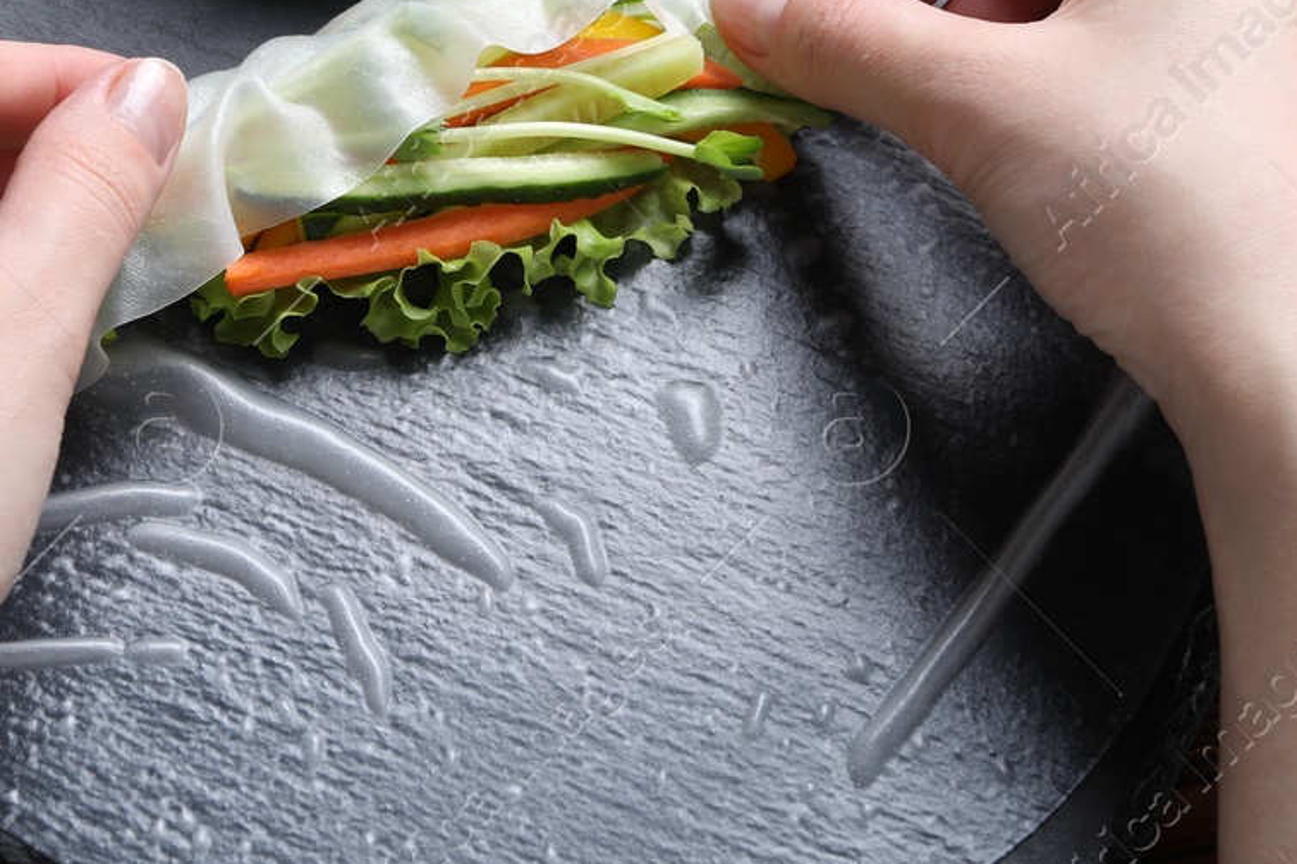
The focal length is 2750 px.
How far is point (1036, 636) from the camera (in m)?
0.433
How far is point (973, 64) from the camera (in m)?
0.434
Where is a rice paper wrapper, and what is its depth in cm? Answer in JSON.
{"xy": [371, 95], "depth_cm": 45.3}
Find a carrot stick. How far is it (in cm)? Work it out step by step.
Position in the image: (406, 241)
Endpoints: (224, 280), (636, 191)
Size in pixels = √((636 - 224)² + (280 - 191)²) = 422 px
True size ≈ 6.9 cm
Depth = focal length × true size / size in pixels = 2750 × 6.9 / 422 = 45.0 cm
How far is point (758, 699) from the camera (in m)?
0.424
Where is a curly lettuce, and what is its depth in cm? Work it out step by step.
Position in the image: (474, 277)
Endpoints: (215, 337), (742, 189)
Size in pixels = √((742 - 215)² + (337 - 189)²) = 547 px
True size ≈ 9.0 cm
Depth = focal length × true size / size in pixels = 2750 × 9.0 / 547 = 45.2 cm
